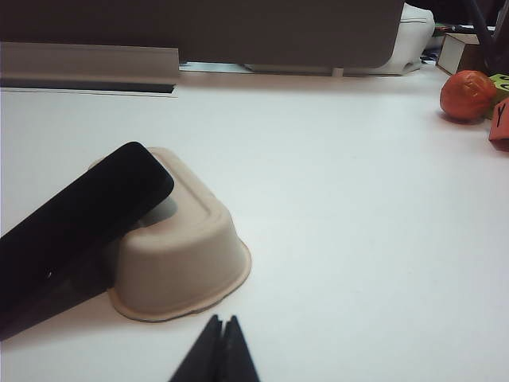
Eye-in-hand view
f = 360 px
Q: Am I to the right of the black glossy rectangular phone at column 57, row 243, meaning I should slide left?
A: Yes.
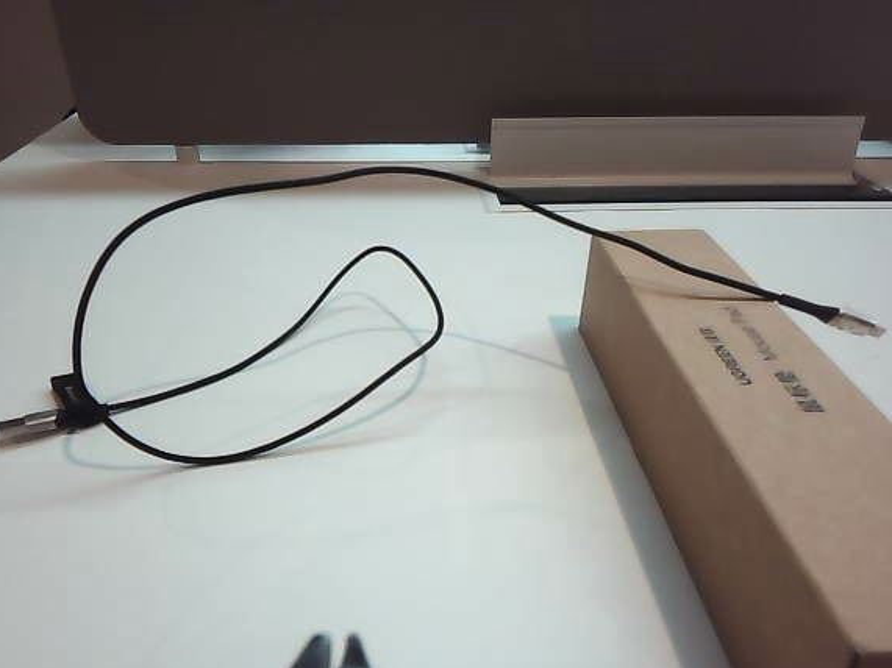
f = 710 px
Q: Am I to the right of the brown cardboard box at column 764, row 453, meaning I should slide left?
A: No.
